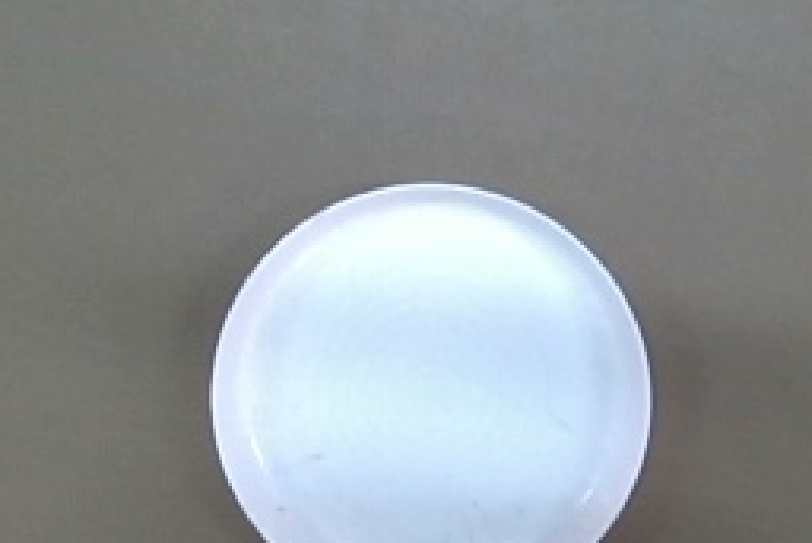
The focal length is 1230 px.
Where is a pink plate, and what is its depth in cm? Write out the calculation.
Pixel: (429, 398)
Edge pixels: (210, 400), (651, 400)
Apparent size = 651 - 210 = 441 px
Physical size ≈ 18.7 cm
Depth = focal length × physical size / apparent size = 1230 × 18.7 / 441 = 52.2 cm
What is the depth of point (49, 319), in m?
0.538
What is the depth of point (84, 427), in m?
0.545
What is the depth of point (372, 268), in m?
0.524
